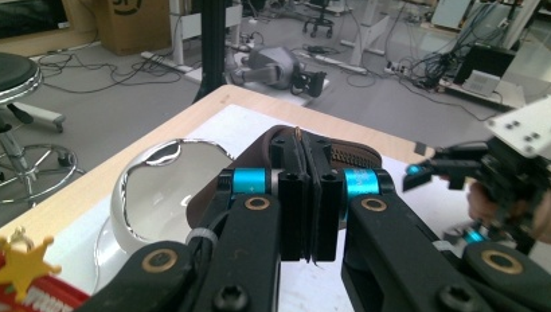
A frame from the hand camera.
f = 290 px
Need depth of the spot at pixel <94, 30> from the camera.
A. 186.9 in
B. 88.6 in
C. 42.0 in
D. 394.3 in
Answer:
B. 88.6 in
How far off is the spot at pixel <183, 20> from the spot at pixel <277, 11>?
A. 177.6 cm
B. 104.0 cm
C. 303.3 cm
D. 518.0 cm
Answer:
A. 177.6 cm
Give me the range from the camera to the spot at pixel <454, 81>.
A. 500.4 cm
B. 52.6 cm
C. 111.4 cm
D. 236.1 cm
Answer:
D. 236.1 cm
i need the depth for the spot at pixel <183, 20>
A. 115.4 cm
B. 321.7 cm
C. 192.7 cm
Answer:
C. 192.7 cm
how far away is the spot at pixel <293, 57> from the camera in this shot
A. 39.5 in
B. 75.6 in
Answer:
B. 75.6 in
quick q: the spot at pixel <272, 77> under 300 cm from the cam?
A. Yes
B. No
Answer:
A. Yes
